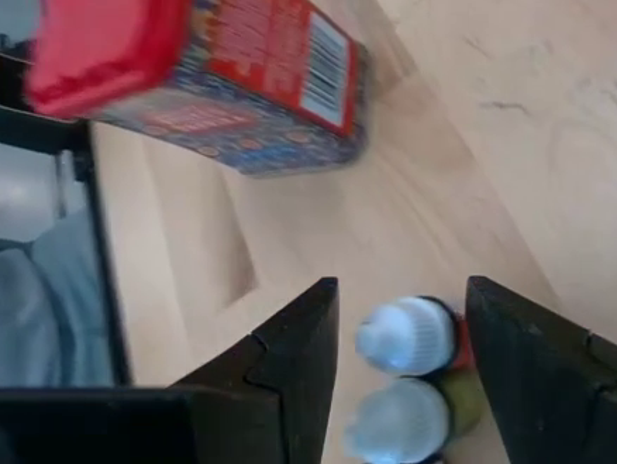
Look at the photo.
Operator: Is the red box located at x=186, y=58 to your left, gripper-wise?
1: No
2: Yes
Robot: 2
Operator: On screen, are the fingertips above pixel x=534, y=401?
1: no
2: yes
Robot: 2
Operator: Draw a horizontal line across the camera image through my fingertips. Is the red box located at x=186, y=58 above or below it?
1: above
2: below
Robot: 1
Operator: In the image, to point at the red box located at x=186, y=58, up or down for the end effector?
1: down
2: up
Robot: 2
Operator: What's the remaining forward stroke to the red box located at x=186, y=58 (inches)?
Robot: 0.5 in
